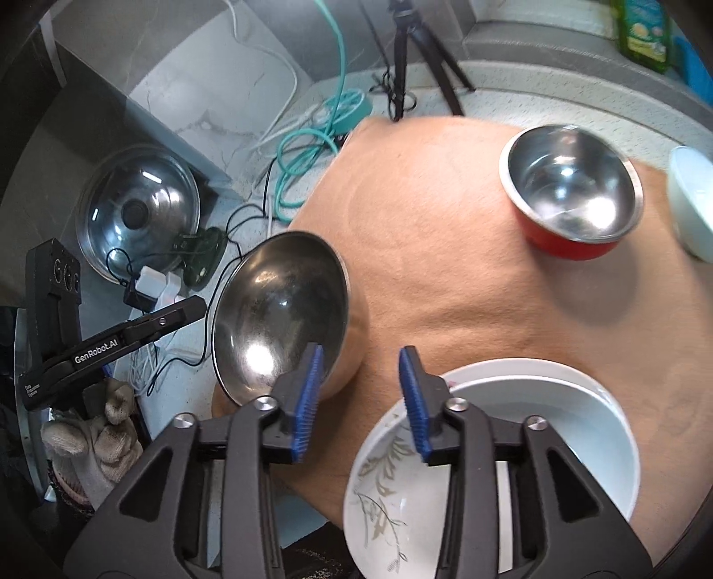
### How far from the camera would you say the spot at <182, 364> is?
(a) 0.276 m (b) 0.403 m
b

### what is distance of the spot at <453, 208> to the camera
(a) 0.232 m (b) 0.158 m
a

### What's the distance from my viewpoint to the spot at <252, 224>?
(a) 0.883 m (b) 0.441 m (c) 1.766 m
b

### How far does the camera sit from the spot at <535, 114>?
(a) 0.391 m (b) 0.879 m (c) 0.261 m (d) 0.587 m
c

